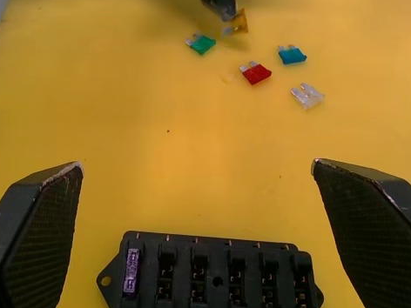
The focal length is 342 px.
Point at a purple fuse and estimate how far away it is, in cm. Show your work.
Position in the image: (131, 271)
Endpoints: (128, 295), (134, 248)
Size in pixels = sqrt((134 - 128)**2 + (295 - 248)**2) = 47 px
Actual size ~ 1.9 cm
Depth = focal length * actual size / size in pixels = 342 * 1.9 / 47 = 13.8 cm
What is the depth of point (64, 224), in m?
0.087
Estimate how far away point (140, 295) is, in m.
0.146
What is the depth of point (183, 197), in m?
0.197
